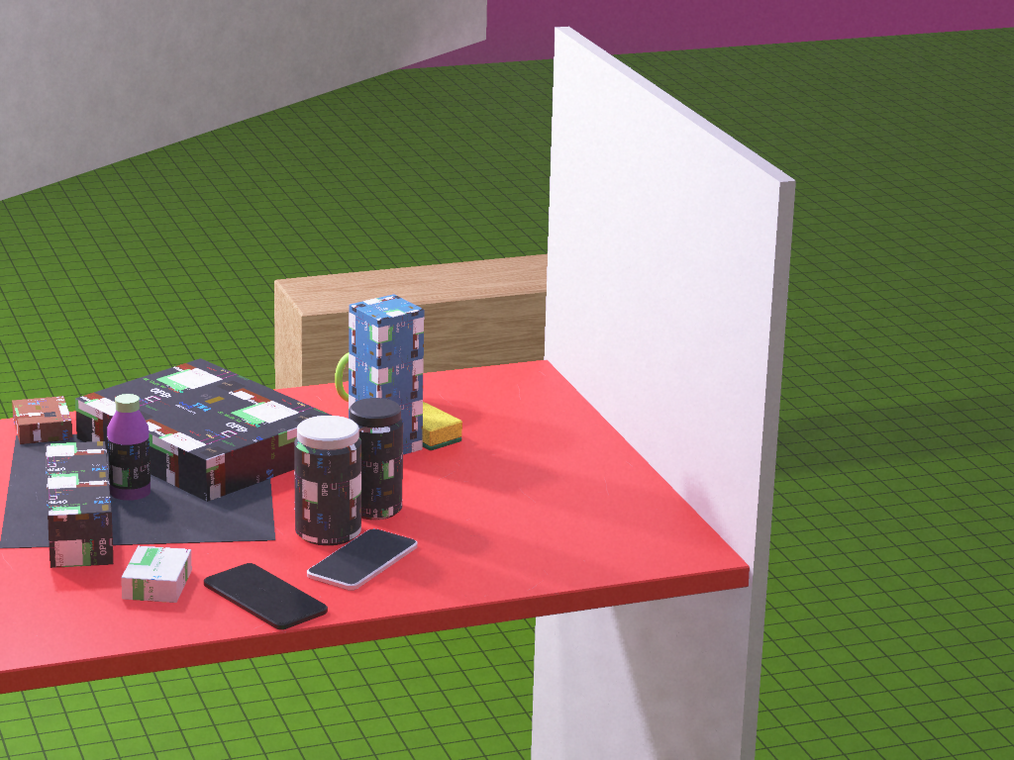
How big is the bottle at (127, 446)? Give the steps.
Real size ≈ 13.6 cm
Edge pixels: (126, 394), (130, 500)
Apparent size = √((130 − 126)² + (500 − 394)²) = 106 px
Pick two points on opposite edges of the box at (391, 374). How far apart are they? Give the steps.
Real size ≈ 9.7 cm
Edge pixels: (349, 374), (422, 374)
Apparent size = 422 − 349 = 73 px
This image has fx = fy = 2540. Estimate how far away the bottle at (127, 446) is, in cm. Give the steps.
Depth = focal length × real size ÷ apparent size = 2540 × 13.6 ÷ 106 = 325.9 cm
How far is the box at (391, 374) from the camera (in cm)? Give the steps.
Depth = focal length × real size ÷ apparent size = 2540 × 9.7 ÷ 73 = 337.5 cm
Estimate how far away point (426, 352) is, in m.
4.824
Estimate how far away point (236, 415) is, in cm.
330.9
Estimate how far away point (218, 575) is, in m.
2.993
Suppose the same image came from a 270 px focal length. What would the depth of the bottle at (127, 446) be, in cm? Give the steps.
Depth = focal length × real size ÷ apparent size = 270 × 13.6 ÷ 106 = 34.6 cm
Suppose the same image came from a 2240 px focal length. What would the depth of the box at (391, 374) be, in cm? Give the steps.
Depth = focal length × real size ÷ apparent size = 2240 × 9.7 ÷ 73 = 297.6 cm
